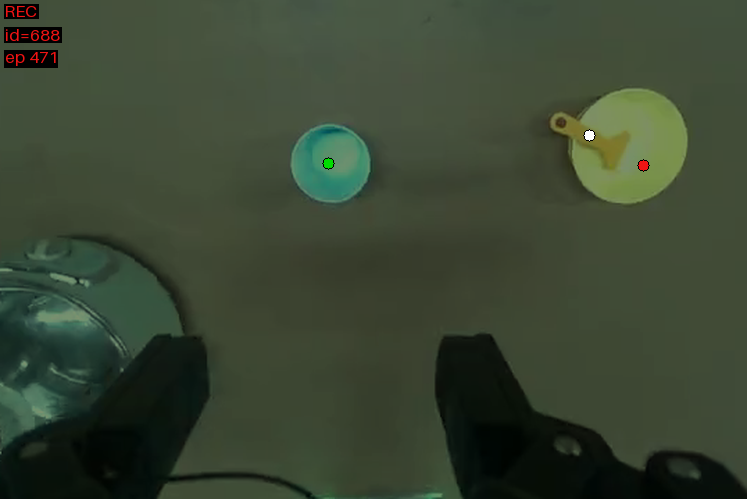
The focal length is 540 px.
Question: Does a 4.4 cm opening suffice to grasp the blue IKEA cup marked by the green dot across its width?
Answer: No.

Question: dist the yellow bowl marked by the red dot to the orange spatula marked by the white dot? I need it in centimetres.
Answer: 8.6 cm.

